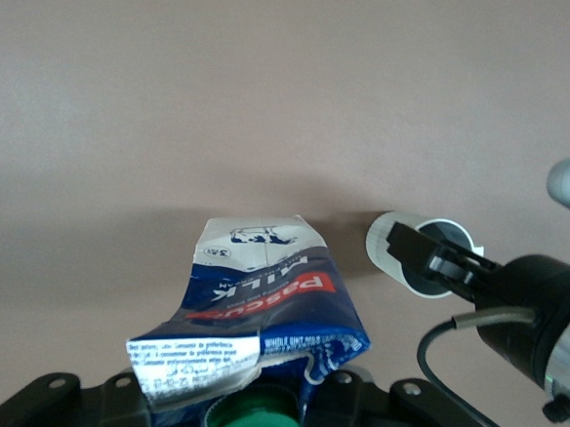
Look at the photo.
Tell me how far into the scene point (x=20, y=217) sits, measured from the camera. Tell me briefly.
Close to 38.6 centimeters.
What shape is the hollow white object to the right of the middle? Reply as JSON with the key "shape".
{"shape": "cylinder"}
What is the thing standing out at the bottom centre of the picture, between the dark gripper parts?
It is a blue and white packet of printed packaging, seen upside down.
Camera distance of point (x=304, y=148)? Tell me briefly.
Estimated at 43.1 centimeters.
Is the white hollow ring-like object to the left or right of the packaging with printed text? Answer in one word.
Right
